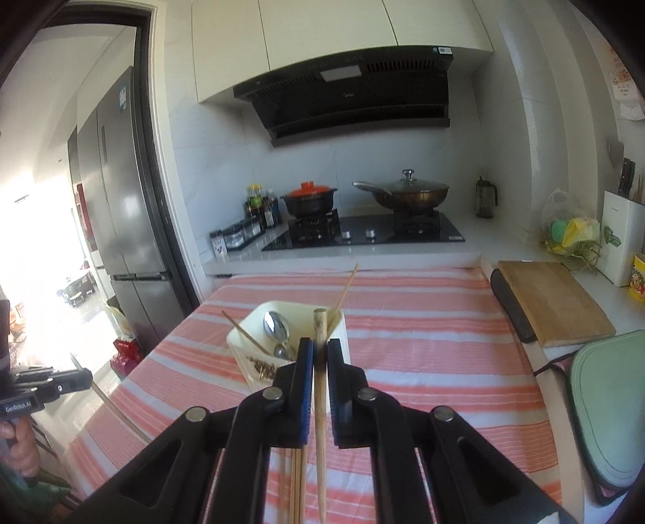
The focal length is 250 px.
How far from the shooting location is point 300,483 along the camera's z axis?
0.787ft

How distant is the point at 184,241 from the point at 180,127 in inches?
19.28

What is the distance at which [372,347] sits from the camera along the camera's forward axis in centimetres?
46.1

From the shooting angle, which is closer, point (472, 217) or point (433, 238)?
point (433, 238)

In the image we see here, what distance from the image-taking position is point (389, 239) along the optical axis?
0.84 metres

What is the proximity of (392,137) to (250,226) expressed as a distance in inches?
32.40

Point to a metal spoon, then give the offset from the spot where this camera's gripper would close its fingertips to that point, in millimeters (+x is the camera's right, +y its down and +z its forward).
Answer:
(276,327), offset (-76, 51, 308)

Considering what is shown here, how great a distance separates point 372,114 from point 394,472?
1.20 metres

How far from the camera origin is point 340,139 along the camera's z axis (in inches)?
43.89

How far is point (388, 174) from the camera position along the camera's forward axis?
1134mm

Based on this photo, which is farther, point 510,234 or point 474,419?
point 510,234

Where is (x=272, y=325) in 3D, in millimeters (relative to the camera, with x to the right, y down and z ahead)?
(-83, 85, 436)

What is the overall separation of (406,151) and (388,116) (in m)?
0.21

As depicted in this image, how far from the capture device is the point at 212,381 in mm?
435

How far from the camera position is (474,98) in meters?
0.80

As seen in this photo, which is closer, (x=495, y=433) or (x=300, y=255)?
(x=495, y=433)

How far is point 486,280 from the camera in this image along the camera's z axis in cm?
58.6

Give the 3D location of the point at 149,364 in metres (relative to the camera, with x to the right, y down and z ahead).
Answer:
(-0.426, 0.218, 0.494)
